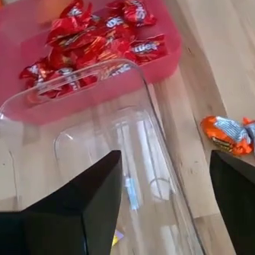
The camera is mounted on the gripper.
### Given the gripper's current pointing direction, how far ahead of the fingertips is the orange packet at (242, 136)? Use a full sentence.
Projected onto the approach axis, the distance from the fingertips to the orange packet at (242, 136) comes to 0.182 m.

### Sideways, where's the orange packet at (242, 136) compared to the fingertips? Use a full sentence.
To be in line with the orange packet at (242, 136), the fingertips should slide 0.108 m to the right.

